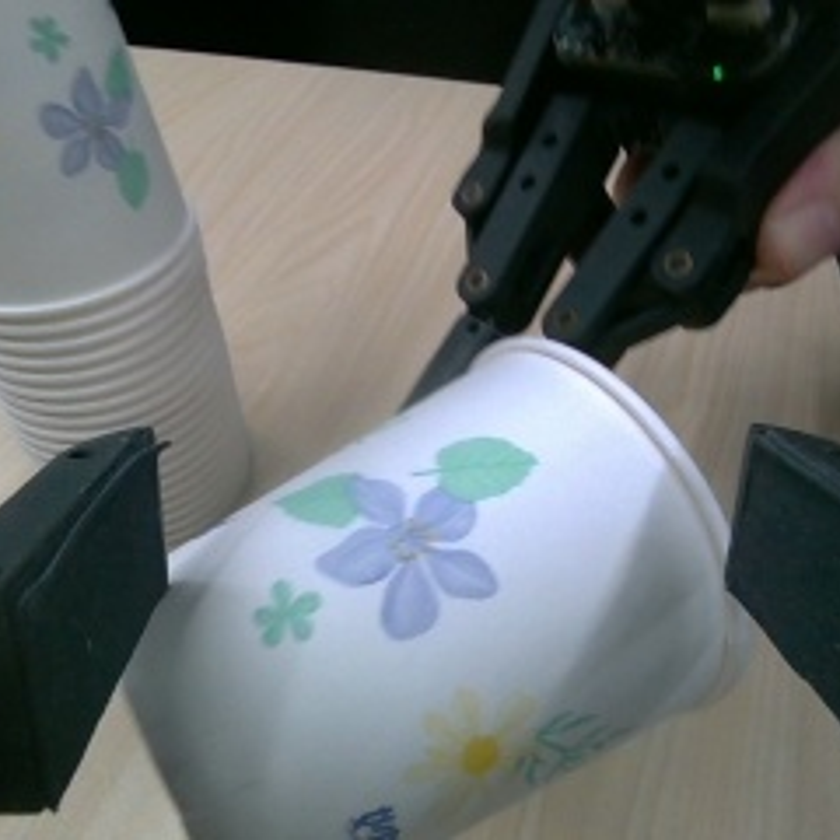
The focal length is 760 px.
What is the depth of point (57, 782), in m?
0.071
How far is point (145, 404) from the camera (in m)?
0.217
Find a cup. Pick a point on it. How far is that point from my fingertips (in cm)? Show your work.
Where the fingertips would meet: pixel (436, 471), depth: about 11.4 cm
Cup: pixel (456, 610), depth: about 10.3 cm
Ahead = object depth - fingertip depth = 10.3 - 11.4 = -1.1 cm
Right of the fingertips: about 0.2 cm
Down from the fingertips: about 1.8 cm
Total distance = sqrt(ahead^2 + right^2 + down^2) = sqrt((-1.1)^2 + 0.2^2 + 1.8^2) = 2.1 cm
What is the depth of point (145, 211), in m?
0.191
